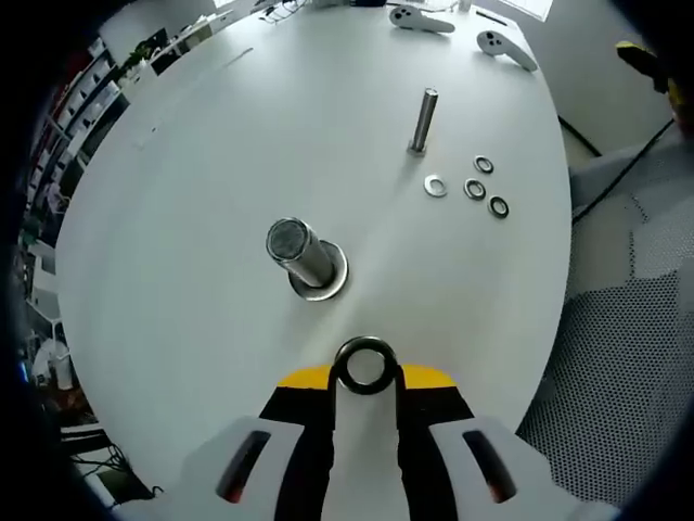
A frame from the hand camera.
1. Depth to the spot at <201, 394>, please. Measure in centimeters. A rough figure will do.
13cm
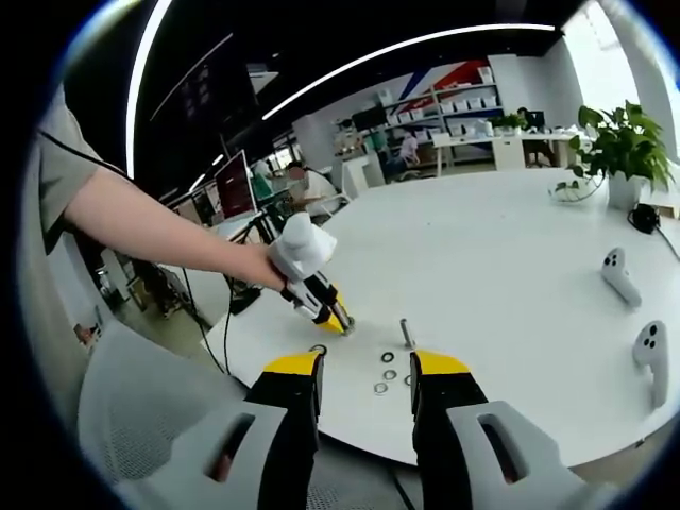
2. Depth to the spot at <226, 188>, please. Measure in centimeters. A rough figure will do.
82cm
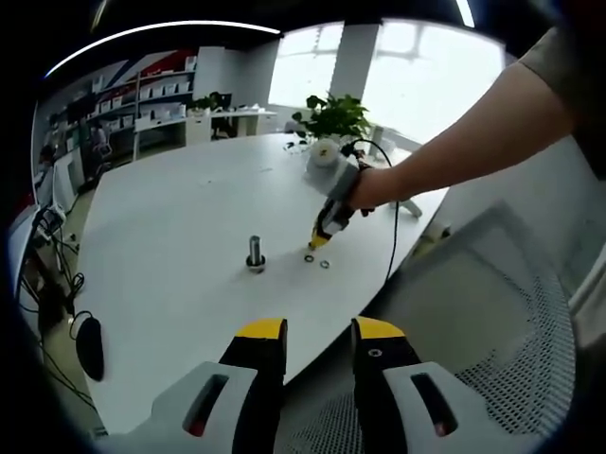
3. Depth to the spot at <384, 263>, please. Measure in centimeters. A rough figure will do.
42cm
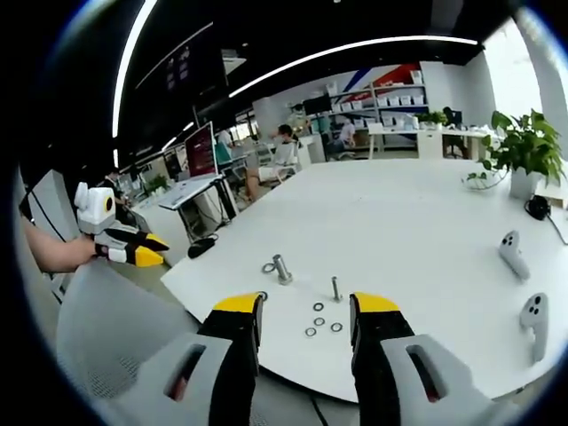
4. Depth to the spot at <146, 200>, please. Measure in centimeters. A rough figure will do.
247cm
